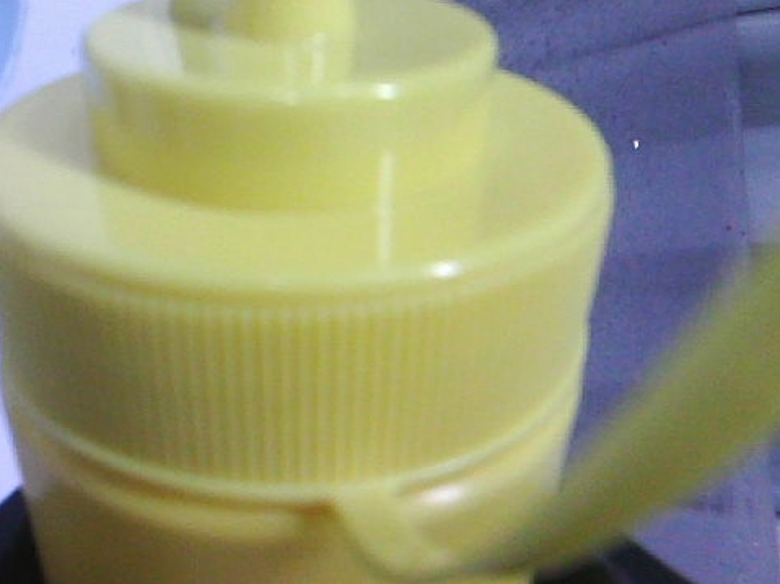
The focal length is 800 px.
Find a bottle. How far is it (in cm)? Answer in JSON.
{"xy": [293, 238], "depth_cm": 6.1}
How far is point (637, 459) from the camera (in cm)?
6.8
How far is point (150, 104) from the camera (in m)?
0.064
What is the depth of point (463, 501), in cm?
7.3
